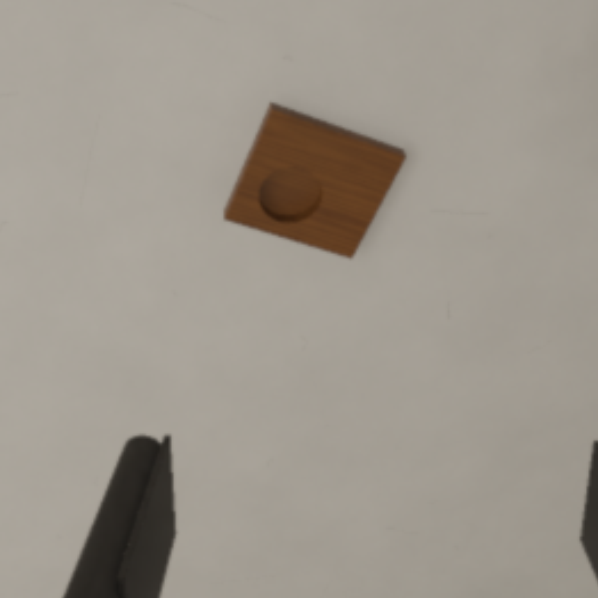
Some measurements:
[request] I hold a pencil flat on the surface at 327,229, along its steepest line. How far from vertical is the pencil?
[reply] 90°
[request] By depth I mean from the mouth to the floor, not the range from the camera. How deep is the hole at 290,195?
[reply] 7 millimeters
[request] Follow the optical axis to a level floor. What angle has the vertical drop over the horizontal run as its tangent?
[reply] 53°
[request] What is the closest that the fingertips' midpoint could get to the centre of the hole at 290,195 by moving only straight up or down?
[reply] 79 millimeters
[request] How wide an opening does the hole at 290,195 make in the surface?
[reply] 30 millimeters
